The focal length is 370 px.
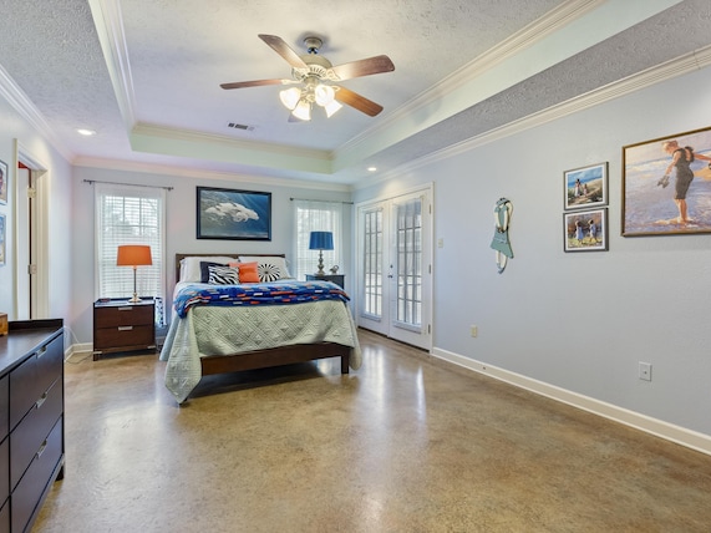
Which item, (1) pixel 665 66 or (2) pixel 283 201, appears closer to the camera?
(1) pixel 665 66

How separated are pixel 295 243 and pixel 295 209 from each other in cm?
53

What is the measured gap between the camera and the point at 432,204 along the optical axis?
446cm

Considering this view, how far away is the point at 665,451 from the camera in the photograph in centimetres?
229

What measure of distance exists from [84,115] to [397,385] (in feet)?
11.9

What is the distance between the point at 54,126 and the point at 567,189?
458 cm

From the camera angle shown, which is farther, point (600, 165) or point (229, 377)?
point (229, 377)

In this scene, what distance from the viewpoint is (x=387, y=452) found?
2.21 meters

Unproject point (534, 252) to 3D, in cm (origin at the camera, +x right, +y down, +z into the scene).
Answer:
(159, -13, 333)

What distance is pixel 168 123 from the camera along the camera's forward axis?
13.6 ft

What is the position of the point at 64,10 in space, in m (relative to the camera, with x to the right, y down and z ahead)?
(-1.44, -1.27, 1.80)

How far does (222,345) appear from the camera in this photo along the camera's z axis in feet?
10.2

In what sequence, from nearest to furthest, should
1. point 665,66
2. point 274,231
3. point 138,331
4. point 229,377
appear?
1. point 665,66
2. point 229,377
3. point 138,331
4. point 274,231

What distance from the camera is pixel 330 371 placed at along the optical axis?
3.79m

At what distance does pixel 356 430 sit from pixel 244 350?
1.27 metres

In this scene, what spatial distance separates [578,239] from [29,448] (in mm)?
3530

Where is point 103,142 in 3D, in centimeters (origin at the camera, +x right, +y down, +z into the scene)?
(-268, -132, 388)

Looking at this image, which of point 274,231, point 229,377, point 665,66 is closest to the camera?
point 665,66

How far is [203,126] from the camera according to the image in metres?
4.23

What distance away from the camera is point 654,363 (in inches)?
99.7

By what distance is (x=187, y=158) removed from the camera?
452 centimetres

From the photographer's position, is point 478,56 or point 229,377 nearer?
point 478,56

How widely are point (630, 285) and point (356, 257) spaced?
396 centimetres
